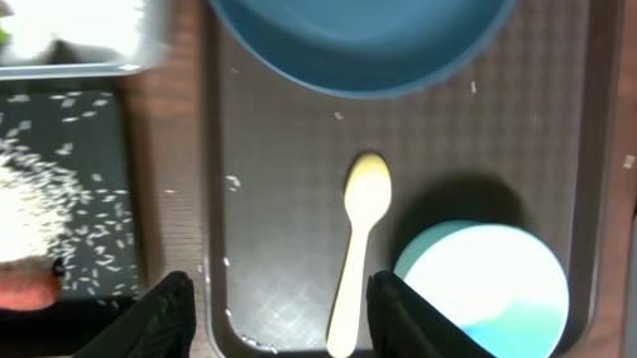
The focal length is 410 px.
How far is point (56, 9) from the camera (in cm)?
24.7
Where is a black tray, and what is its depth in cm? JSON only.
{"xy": [492, 142], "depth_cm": 30.9}
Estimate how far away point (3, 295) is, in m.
0.279
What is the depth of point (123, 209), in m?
0.302
